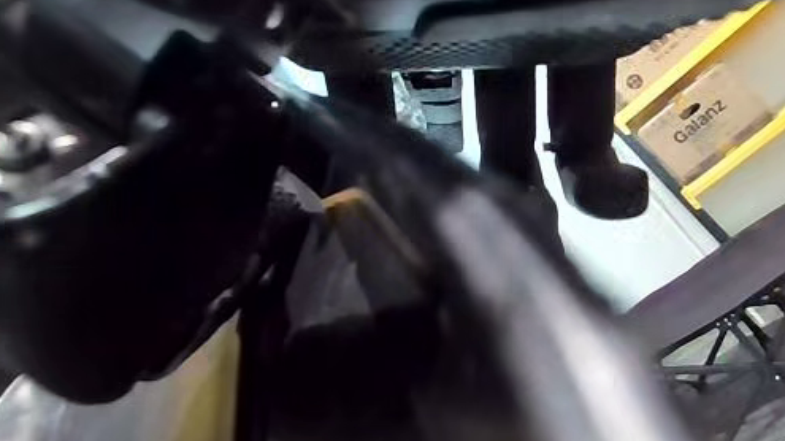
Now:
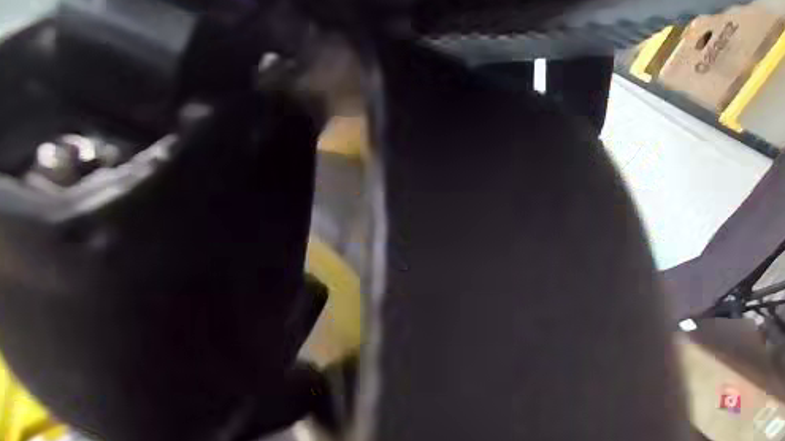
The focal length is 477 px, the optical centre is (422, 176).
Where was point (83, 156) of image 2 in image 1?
moved
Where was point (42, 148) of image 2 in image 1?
moved
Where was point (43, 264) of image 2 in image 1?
on the gripper
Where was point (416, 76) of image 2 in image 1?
moved
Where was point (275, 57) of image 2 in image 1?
moved
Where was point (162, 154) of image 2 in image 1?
moved
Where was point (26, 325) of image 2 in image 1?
on the gripper
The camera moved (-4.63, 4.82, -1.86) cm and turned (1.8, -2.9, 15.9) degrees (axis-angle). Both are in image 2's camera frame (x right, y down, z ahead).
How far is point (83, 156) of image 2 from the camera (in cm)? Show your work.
In image 1: it moved, so can't triangulate
Depth by eye ≈ 4.9 cm
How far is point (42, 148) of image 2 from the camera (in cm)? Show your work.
In image 1: it moved, so can't triangulate
Depth by eye ≈ 4.8 cm
